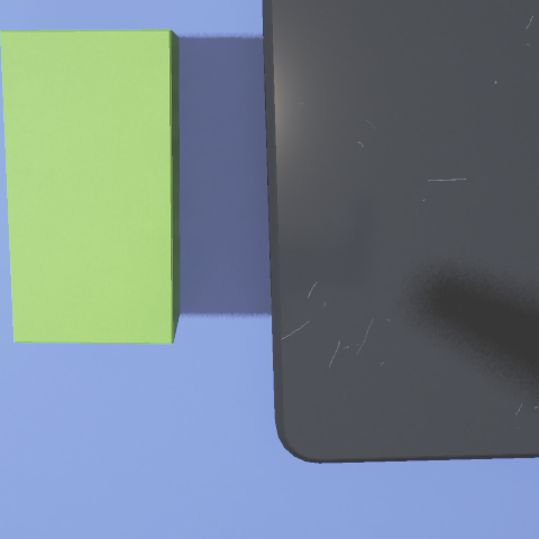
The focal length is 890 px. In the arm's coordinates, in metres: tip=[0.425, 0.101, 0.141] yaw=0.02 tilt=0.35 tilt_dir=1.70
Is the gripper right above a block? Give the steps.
Block: pixel (93, 184)
Where the gripper would land: (213, 268)
Error right in the image ≈ -0.026 m
Error up in the image ≈ 0.024 m
Image right, in the arm's axes = (cos(yaw), sin(yaw)) = (cos(0.02), sin(0.02)) = (1.000, 0.020)
Image up, in the arm's axes = (-sin(yaw), cos(yaw)) = (-0.020, 1.000)
Move = error right × image right + error up × image up = -0.026 × (1.000, 0.020) + 0.024 × (-0.020, 1.000) = (-0.026, 0.023) m
Target = tip + move = (0.425, 0.101) + (-0.026, 0.023) = (0.399, 0.124) m
Distance to move = √((-0.026)² + 0.023²) = 0.035 m
Lined up (within 0.02 m)? 0.035 ≥ 0.02, so no
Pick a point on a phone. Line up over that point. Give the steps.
Phone: pixel (431, 225)
Where the gripper would land: (213, 268)
Error right in the image ≈ 0.052 m
Error up in the image ≈ 0.012 m
Image right, in the arm's axes = (cos(yaw), sin(yaw)) = (cos(0.02), sin(0.02)) = (1.000, 0.020)
Image up, in the arm's axes = (-sin(yaw), cos(yaw)) = (-0.020, 1.000)
Move = error right × image right + error up × image up = 0.052 × (1.000, 0.020) + 0.012 × (-0.020, 1.000) = (0.052, 0.013) m
Target = tip + move = (0.425, 0.101) + (0.052, 0.013) = (0.477, 0.114) m
Distance to move = √(0.052² + 0.013²) = 0.054 m
Lined up before the move (within 0.02 m)? 0.054 ≥ 0.02, so no
